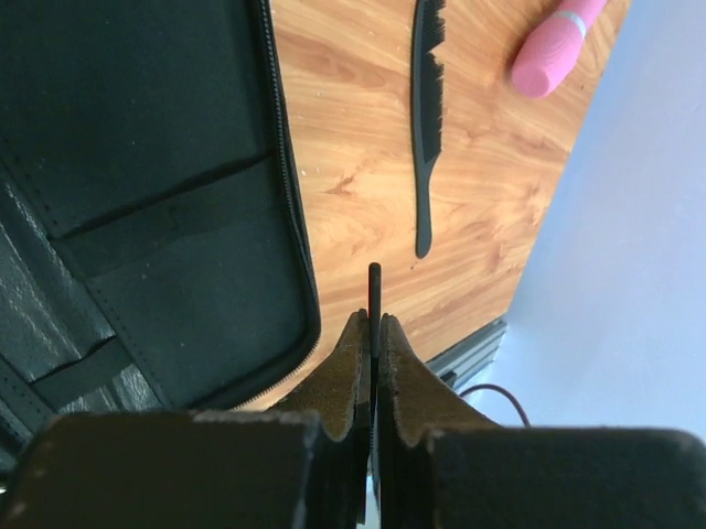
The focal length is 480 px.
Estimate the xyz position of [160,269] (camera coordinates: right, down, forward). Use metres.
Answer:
(-0.077, 0.002, 0.194)

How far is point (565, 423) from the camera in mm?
740

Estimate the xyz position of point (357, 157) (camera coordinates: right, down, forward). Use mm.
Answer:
(3, -63, 280)

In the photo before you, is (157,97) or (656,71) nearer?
(157,97)

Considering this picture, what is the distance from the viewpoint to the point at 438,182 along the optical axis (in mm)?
376

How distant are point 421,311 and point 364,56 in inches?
10.56

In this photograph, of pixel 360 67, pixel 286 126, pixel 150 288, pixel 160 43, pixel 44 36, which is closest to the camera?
pixel 44 36

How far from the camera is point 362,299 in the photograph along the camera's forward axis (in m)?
0.357

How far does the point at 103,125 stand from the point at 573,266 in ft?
2.226

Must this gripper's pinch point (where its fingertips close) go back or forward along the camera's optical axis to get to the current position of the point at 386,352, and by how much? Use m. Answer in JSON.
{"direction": "back", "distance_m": 0.041}

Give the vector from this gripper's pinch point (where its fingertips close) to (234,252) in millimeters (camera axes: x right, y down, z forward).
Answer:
(-62, -24, 76)

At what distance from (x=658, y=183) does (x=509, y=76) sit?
36.2cm

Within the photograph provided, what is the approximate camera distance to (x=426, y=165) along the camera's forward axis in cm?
34.3

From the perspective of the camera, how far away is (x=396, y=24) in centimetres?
25.9

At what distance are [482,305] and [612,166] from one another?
274mm

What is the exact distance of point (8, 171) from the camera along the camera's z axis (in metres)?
0.144

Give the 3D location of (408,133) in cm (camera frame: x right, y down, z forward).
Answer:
(3.7, -8.6, 31.4)

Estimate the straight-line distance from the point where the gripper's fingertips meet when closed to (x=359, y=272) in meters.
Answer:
0.189

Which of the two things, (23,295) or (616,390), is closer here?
(23,295)

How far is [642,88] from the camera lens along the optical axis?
620mm

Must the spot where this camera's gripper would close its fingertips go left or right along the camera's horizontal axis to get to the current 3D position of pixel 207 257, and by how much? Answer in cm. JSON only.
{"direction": "left", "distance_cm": 7.0}

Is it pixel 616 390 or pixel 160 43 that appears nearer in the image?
pixel 160 43

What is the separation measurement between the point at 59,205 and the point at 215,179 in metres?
0.059

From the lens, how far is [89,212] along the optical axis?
0.548ft

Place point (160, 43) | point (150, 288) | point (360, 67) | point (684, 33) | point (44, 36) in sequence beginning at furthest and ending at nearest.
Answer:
point (684, 33) → point (360, 67) → point (150, 288) → point (160, 43) → point (44, 36)

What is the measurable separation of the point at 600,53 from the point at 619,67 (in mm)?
74

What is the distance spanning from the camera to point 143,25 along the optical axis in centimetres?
15.5
